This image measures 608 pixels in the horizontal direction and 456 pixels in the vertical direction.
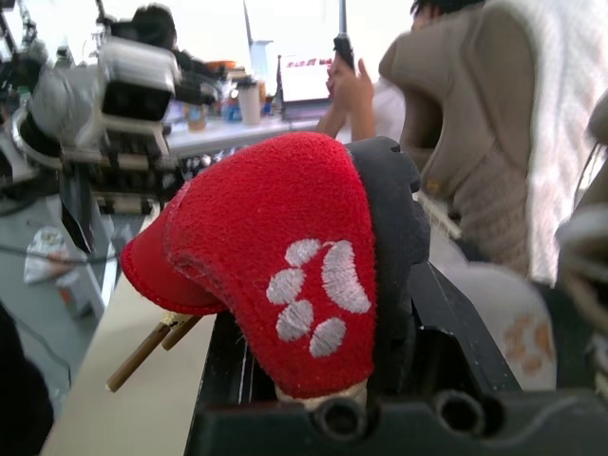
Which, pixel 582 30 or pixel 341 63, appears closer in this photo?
pixel 582 30

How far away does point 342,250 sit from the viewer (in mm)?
56

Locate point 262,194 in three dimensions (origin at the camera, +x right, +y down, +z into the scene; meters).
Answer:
(-0.006, -0.005, 0.057)

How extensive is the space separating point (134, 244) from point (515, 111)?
20.1 centimetres

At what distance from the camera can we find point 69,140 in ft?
0.845

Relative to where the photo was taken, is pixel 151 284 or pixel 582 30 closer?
pixel 151 284

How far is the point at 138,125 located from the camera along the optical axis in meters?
0.234

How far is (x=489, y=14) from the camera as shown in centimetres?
19.0

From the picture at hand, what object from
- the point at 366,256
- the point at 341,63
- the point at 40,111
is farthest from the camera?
the point at 341,63

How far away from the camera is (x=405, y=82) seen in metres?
0.220

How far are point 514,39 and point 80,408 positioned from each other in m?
0.429

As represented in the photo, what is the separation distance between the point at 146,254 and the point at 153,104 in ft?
0.601

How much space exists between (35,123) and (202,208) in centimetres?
29.2

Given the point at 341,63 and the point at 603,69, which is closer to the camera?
the point at 603,69

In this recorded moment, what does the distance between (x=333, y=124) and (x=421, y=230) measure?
3.489ft

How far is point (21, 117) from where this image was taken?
0.290 m

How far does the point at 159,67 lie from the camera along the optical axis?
0.215 m

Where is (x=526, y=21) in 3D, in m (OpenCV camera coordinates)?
(0.113, -0.104, 0.184)

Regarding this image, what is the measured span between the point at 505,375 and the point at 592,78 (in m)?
0.203

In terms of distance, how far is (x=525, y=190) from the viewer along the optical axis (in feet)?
0.690

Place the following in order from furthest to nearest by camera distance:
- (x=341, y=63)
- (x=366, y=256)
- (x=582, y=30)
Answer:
(x=341, y=63) → (x=582, y=30) → (x=366, y=256)

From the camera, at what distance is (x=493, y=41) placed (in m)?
0.189

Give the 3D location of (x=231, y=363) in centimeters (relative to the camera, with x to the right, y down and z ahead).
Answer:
(-1.2, 2.2, 6.0)
